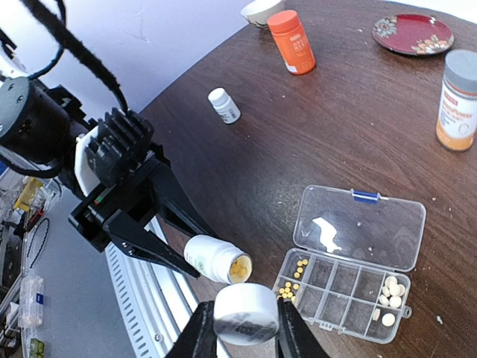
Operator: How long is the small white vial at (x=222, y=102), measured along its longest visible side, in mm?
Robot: 65 mm
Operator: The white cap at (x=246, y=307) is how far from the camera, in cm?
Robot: 7.5 cm
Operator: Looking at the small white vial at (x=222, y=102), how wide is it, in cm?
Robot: 3.2 cm
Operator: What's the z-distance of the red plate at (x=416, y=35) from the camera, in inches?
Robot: 13.1 in
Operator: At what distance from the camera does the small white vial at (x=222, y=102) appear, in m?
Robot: 0.393 m
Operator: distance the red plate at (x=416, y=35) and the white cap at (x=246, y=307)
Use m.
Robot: 0.507 m
